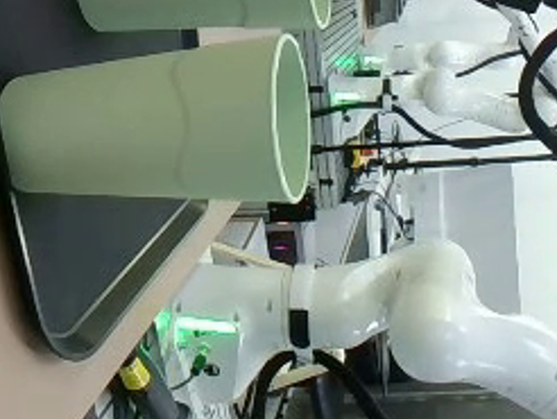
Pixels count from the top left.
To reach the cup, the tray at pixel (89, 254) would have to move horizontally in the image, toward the right.
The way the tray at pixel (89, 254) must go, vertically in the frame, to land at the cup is up.
